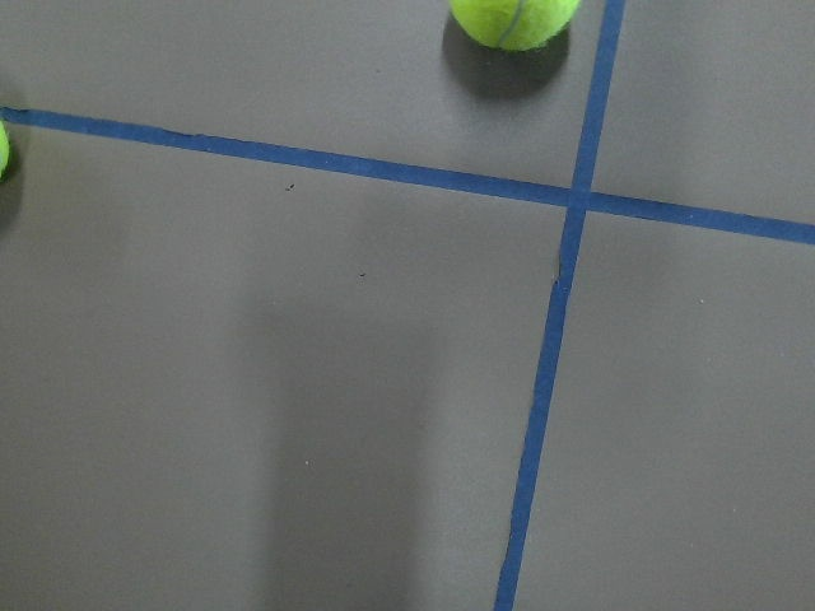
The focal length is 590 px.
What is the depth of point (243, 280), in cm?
34.0
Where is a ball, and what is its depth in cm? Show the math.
Location: (499, 24)
Edge pixels: (461, 25), (564, 25)
Size in pixels = 564 - 461 = 103 px
True size: about 4.9 cm
Depth = focal length * true size / size in pixels = 590 * 4.9 / 103 = 28.1 cm
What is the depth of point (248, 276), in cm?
33.9
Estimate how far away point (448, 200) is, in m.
0.326
